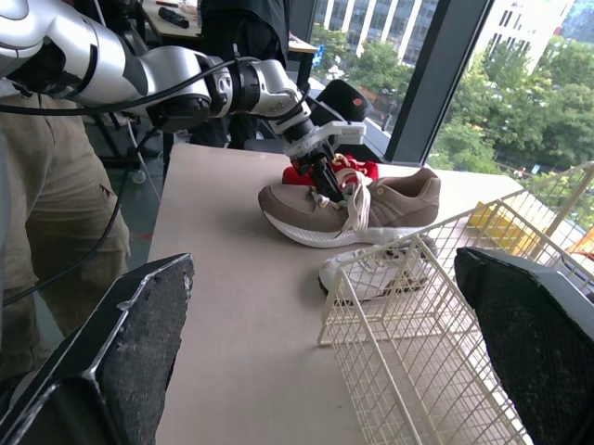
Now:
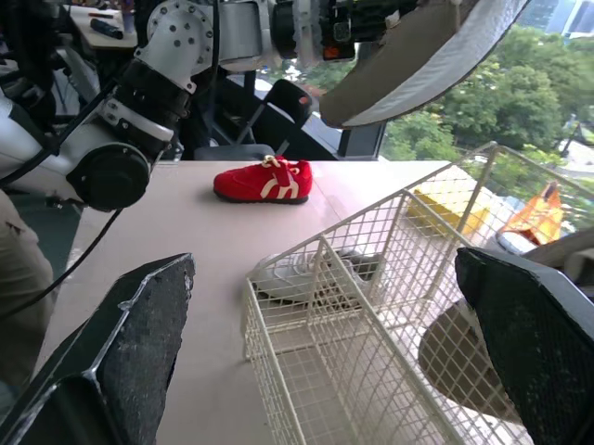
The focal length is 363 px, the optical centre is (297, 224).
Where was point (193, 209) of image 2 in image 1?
hidden
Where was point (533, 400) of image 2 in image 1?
on the gripper
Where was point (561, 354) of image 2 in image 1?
on the gripper
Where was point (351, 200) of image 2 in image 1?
hidden
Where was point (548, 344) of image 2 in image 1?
on the gripper
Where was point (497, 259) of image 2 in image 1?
on the gripper
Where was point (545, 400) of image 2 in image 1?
on the gripper
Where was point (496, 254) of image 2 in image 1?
on the gripper
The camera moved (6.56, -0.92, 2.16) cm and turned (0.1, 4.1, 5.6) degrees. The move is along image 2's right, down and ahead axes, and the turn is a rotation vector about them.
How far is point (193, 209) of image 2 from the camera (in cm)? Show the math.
In image 1: hidden, so can't triangulate
Estimated depth ≈ 56.4 cm
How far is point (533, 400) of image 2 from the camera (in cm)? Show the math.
In image 1: it moves with the camera, so can't triangulate
Estimated depth ≈ 7.0 cm
